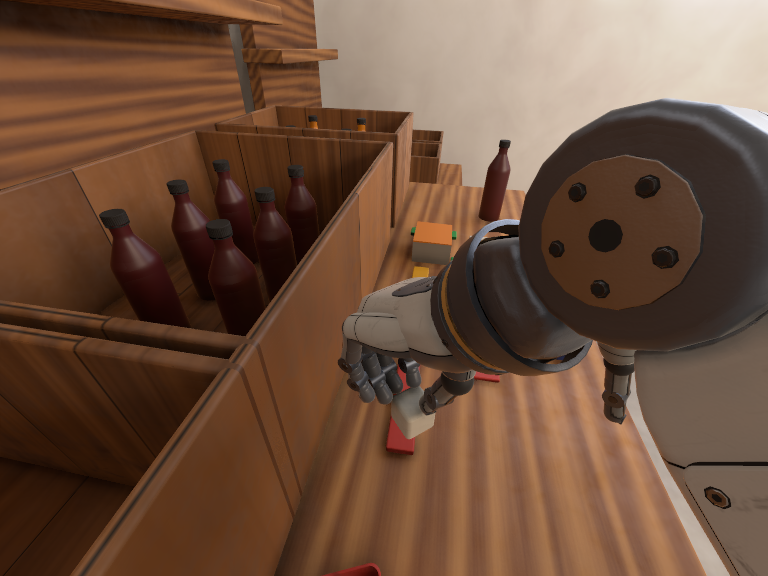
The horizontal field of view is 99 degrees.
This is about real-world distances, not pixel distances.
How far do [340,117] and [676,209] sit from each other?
53.83 inches

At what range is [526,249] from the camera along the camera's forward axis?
0.100 m

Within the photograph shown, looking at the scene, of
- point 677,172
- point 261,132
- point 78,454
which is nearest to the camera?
point 677,172

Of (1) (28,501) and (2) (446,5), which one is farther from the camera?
(2) (446,5)

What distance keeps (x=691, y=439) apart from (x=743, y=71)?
114.02 inches

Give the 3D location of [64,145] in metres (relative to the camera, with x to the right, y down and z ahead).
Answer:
(-0.702, -0.313, 0.725)

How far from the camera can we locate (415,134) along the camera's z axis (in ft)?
6.840

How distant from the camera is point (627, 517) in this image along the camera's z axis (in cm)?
41.4

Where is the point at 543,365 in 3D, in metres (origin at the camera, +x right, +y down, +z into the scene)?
(0.059, 0.029, 0.121)

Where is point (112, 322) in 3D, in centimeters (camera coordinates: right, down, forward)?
(-22.7, 2.9, 27.6)

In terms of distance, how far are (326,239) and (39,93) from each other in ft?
2.495

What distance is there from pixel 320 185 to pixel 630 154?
2.967 ft

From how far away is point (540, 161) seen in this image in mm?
2280

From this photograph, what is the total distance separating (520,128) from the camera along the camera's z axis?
7.174 feet

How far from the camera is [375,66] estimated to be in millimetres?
2128

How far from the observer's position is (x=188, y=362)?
9.56 inches

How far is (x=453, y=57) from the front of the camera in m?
2.030

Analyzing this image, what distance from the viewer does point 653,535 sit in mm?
399

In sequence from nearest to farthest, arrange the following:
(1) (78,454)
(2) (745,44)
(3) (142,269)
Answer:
(1) (78,454), (3) (142,269), (2) (745,44)

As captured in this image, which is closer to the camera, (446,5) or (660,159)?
(660,159)

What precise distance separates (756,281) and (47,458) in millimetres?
640

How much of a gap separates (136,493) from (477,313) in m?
0.197

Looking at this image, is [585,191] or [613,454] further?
[613,454]
